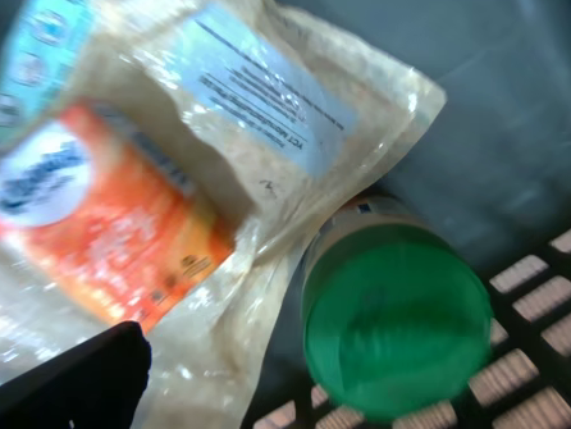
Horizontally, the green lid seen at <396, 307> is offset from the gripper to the right.
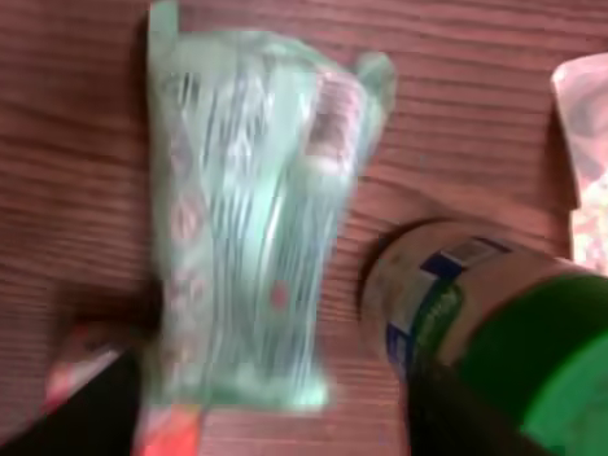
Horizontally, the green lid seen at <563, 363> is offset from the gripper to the right.
